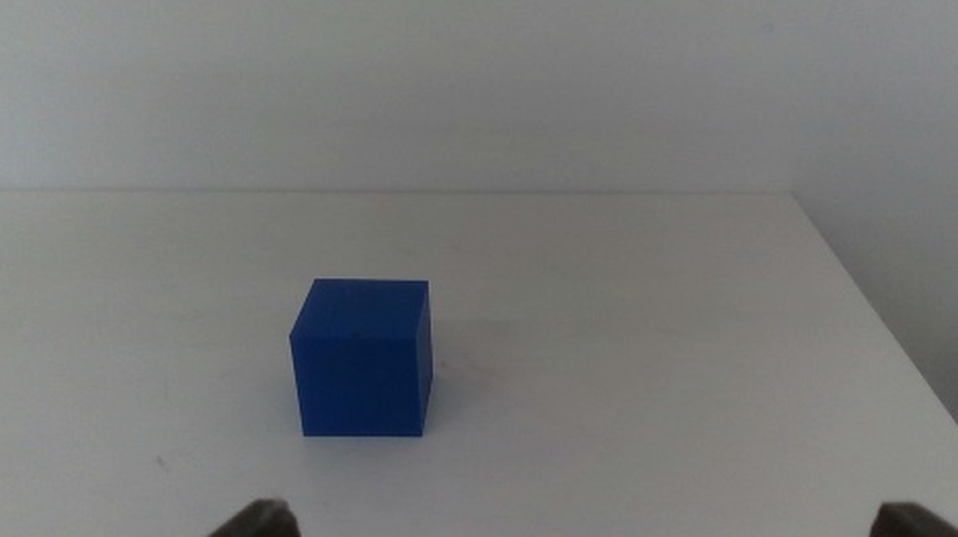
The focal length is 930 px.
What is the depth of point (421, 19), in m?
0.607
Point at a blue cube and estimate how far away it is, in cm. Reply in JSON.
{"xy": [360, 337], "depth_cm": 38.1}
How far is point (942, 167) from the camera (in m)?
0.668
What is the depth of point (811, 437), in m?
0.417
